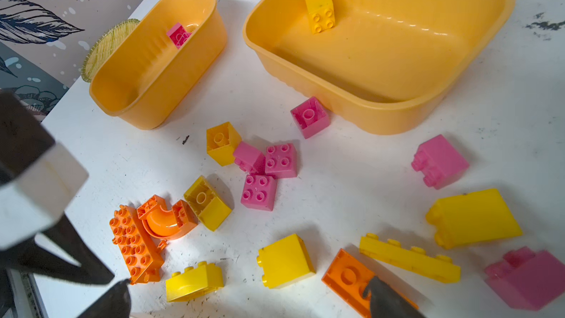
Q1. On the horizontal interval spanning the centers of the yellow brick located at x=283, y=259 and the yellow block located at x=473, y=217, which end, right or left, is the yellow brick located at x=283, y=259 at?
A1. left

Q2. Pushing the yellow block located at x=473, y=217 from its left side in the image, would it travel toward the edge or the middle of the photo?
A2. the edge

